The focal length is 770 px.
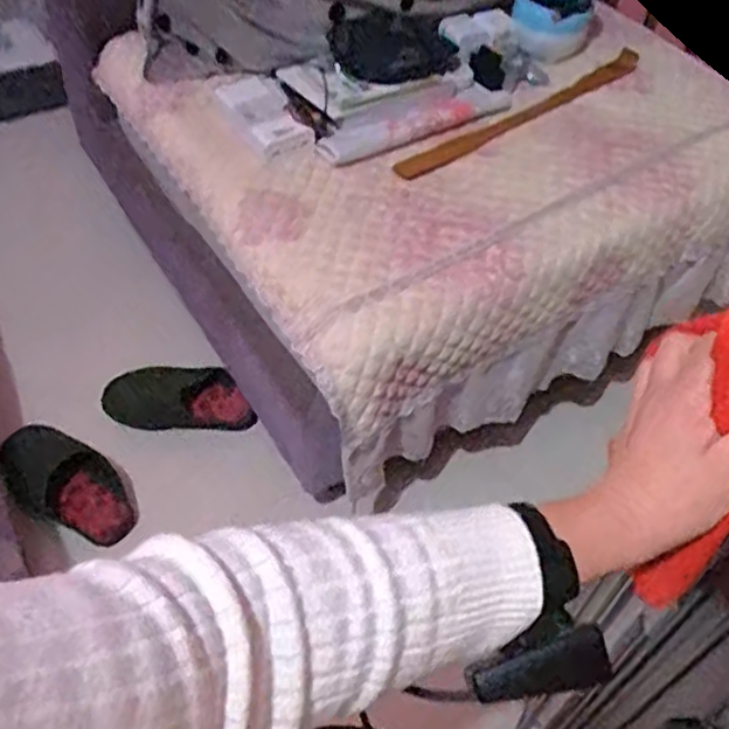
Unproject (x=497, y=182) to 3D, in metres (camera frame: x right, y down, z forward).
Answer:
(0.178, -0.244, 1.031)

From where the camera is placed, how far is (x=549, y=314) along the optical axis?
3.264ft

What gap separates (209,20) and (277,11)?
0.118 m

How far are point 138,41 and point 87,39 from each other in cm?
74.5

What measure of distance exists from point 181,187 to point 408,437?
0.453m

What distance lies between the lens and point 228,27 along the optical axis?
113.3cm

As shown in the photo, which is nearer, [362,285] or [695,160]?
[362,285]

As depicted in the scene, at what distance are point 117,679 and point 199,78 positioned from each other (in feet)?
3.586

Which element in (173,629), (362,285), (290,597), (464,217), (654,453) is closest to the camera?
(173,629)

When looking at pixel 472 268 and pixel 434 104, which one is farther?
pixel 434 104

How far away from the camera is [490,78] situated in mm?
1152

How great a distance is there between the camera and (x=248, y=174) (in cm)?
99.5

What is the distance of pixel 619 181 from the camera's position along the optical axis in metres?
1.037

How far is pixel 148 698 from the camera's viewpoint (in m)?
0.232

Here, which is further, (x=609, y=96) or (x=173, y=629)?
(x=609, y=96)

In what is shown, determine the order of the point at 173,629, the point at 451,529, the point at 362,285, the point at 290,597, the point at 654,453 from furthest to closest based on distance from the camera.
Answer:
the point at 362,285
the point at 654,453
the point at 451,529
the point at 290,597
the point at 173,629

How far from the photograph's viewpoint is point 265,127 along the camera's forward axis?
40.37 inches

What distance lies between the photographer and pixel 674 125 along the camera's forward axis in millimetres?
1125

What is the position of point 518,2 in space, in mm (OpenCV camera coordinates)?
(251, -592, 1254)

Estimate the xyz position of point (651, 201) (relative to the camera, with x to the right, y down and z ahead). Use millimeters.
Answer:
(382, -217, 1022)

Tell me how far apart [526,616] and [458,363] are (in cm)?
59.9

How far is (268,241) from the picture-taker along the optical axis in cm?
93.6

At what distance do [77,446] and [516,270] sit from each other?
27.91 inches
